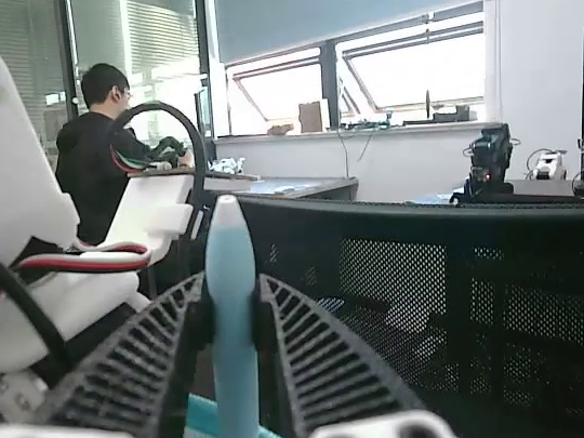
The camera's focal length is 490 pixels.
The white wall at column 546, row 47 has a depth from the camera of 2.07m.
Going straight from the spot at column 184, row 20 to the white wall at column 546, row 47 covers 2.16m.
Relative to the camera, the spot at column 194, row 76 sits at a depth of 3.29m.
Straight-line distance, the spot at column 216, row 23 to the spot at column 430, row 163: 1.70m.
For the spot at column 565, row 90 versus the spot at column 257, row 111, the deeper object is the spot at column 257, row 111.
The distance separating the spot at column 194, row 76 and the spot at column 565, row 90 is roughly 2.21m.
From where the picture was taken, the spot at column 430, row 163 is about 2.51m away.
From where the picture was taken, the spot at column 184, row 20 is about 3.18m away.
